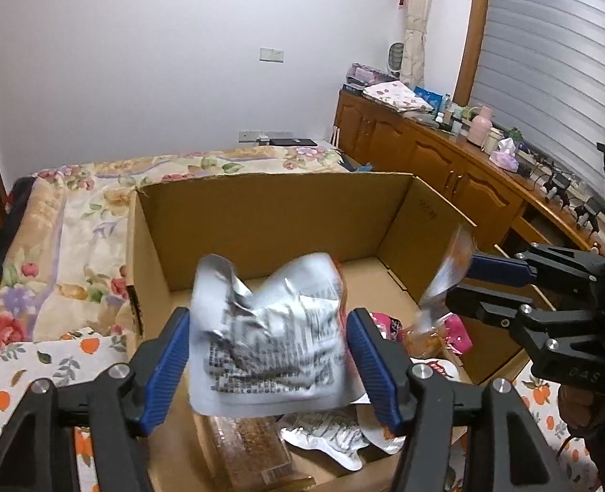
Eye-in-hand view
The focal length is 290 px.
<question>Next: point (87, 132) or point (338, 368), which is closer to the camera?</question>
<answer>point (338, 368)</answer>
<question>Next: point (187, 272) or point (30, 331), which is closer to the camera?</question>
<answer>point (187, 272)</answer>
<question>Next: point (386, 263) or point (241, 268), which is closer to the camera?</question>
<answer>point (241, 268)</answer>
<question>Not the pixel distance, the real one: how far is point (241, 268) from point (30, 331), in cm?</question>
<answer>47.0</answer>
